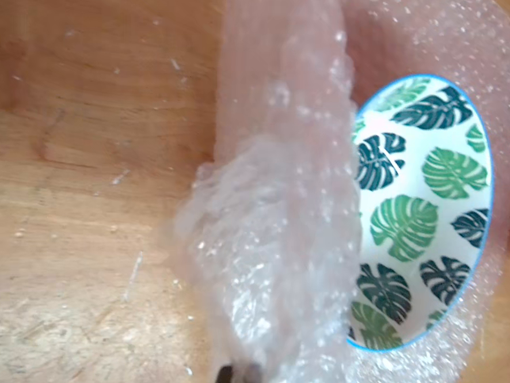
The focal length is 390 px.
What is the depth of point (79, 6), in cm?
15.3
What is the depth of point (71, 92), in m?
0.155
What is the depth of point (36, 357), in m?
0.164
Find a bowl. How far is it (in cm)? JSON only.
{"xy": [427, 213], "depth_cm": 22.8}
